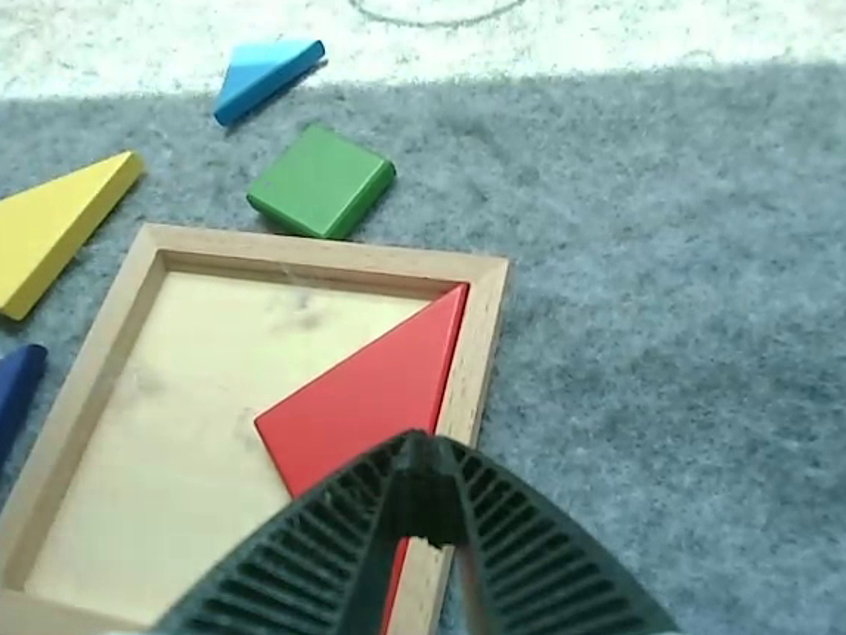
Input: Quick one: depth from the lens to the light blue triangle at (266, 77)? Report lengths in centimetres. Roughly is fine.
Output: 24 cm
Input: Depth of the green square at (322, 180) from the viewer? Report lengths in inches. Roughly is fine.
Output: 8 in
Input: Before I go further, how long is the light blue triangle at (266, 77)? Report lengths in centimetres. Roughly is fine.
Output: 4 cm
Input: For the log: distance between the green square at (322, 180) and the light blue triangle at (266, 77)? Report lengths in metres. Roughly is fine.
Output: 0.06 m
